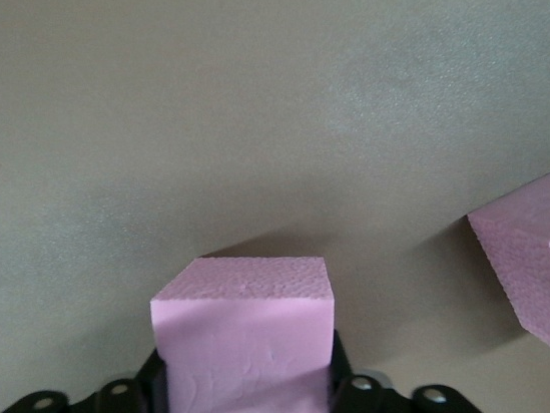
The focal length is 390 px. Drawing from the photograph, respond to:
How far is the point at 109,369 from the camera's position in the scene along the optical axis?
0.191 m

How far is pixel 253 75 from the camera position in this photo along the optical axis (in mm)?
172

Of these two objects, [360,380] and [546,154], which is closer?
[360,380]

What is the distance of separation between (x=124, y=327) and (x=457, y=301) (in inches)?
6.24

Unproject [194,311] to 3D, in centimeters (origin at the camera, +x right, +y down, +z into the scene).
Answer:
(-2.6, 3.3, 12.4)

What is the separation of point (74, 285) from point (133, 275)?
0.030 metres

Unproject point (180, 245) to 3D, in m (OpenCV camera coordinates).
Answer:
(-0.044, 0.018, 0.182)

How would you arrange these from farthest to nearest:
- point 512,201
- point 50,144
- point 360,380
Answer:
point 50,144 → point 512,201 → point 360,380

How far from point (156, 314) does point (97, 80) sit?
0.114 m

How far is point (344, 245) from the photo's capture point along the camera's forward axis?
0.583ft

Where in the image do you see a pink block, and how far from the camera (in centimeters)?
(243, 339), 12.4 centimeters

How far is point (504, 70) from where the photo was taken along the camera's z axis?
0.542 feet

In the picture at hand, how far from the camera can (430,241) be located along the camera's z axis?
0.575ft

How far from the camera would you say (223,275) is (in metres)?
0.151

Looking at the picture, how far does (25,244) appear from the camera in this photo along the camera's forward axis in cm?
18.7

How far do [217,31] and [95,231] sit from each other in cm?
10.8

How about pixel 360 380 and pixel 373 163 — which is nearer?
pixel 360 380

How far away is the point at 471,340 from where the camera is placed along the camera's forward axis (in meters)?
0.179
